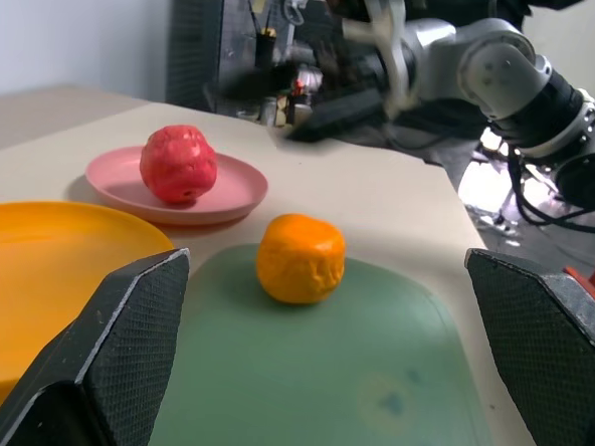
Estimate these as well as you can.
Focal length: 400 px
Input: Point (192, 142) or point (221, 193), farther from camera?
[A] point (221, 193)
[B] point (192, 142)
Output: A
Input: Give me the direct distance from point (142, 388) to point (192, 142).
[A] 28.4 inches
[B] 12.9 inches
Output: B
Input: How much distance separates the camera from point (393, 361)?
[A] 5.6 inches
[B] 10.3 inches
Output: B
Input: How far apart are point (393, 361) and point (229, 284) in real space, point to point?
[A] 9.2 inches
[B] 5.2 inches
Output: B
Input: Could you estimate how far point (533, 90) is from the camera?
[A] 5.5 inches
[B] 11.4 inches
Output: B
Input: Which is nearer in depth, point (147, 267) or point (229, 284)?
[A] point (229, 284)
[B] point (147, 267)
Output: B
Input: I'm checking: point (142, 388) further than 6.8 inches from the camera?
[A] No
[B] Yes
Output: A
